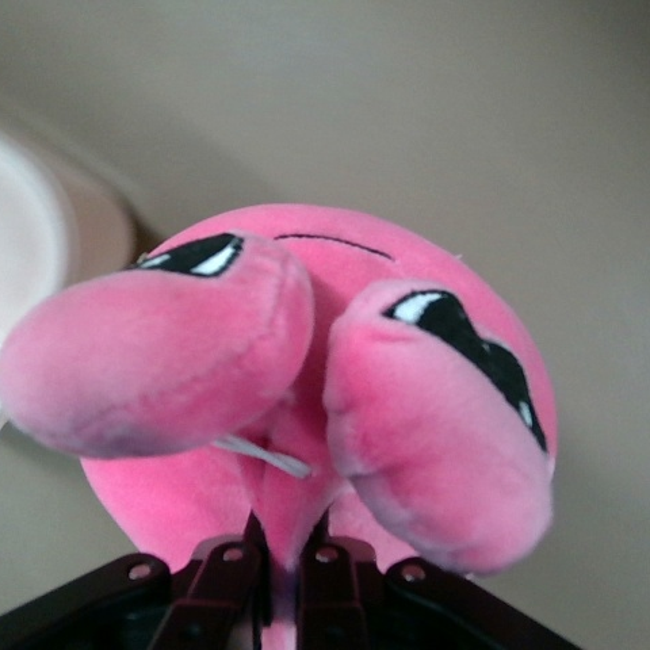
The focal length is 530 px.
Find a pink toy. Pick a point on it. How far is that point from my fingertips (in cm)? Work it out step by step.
Where the fingertips would meet: at (296, 517), depth: about 16.4 cm
Pink toy: at (295, 362), depth: about 10.6 cm
Forward = object depth - fingertip depth = 10.6 - 16.4 = -5.8 cm
Right of the fingertips: about 0.4 cm
Down from the fingertips: about -5.3 cm
Total distance = sqrt(forward^2 + right^2 + down^2) = sqrt((-5.8)^2 + 0.4^2 + (-5.3)^2) = 7.9 cm
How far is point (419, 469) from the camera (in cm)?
10.2
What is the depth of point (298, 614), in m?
0.093
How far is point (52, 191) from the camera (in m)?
0.286
